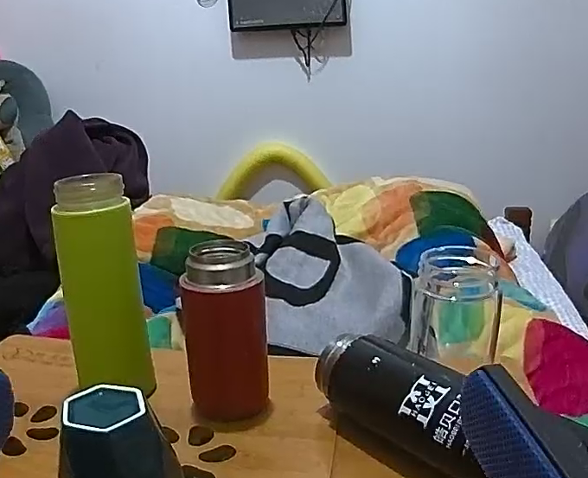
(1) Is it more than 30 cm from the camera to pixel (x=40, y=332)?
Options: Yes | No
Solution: Yes
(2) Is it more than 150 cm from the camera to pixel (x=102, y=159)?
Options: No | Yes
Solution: No
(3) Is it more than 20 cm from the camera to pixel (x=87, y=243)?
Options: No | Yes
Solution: Yes
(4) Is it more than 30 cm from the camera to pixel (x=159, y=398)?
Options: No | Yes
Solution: Yes
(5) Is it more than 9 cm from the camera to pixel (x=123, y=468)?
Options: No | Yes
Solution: Yes
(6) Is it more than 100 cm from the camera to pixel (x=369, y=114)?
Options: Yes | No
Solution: Yes
